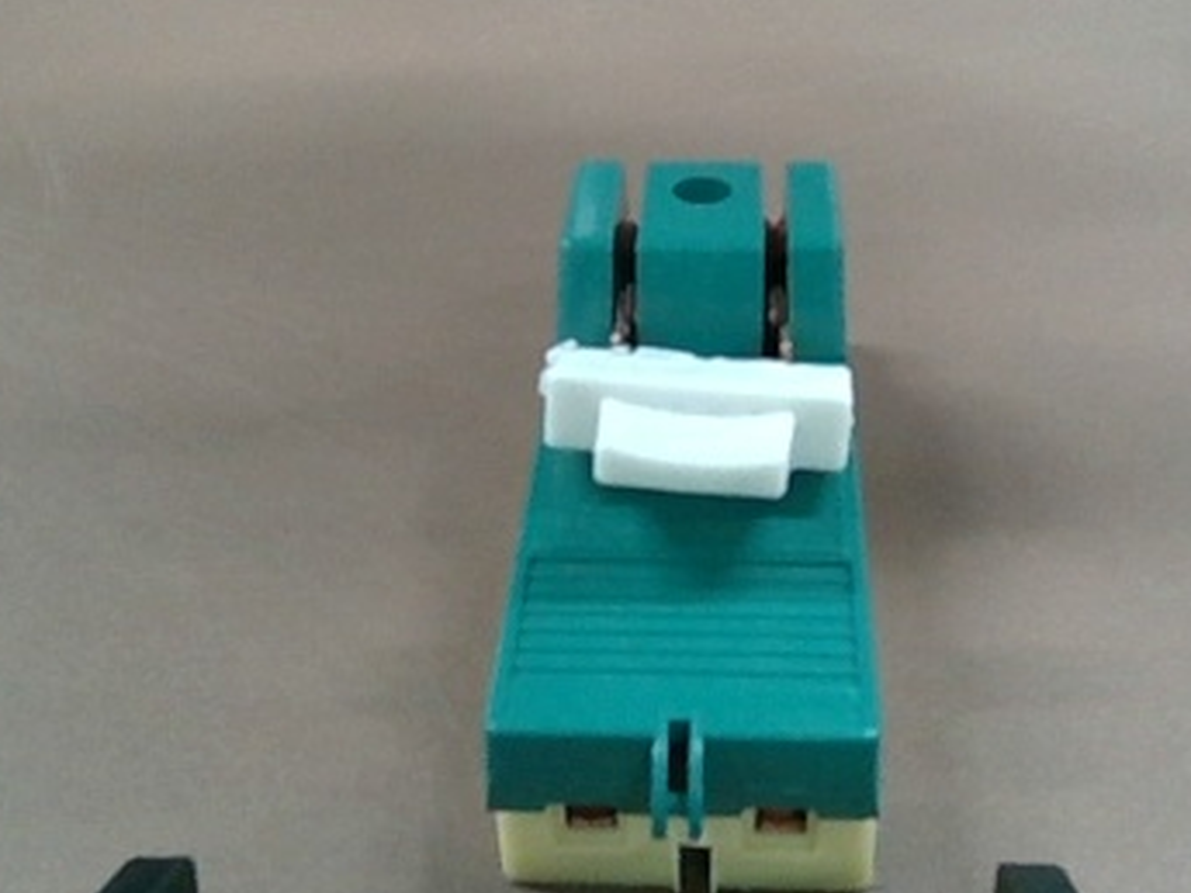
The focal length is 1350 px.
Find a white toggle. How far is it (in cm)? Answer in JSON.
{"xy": [701, 424], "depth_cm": 16.5}
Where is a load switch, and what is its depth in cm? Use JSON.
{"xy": [687, 590], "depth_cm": 16.1}
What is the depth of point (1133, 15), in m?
0.393
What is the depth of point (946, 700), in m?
0.186
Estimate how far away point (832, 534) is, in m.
0.168
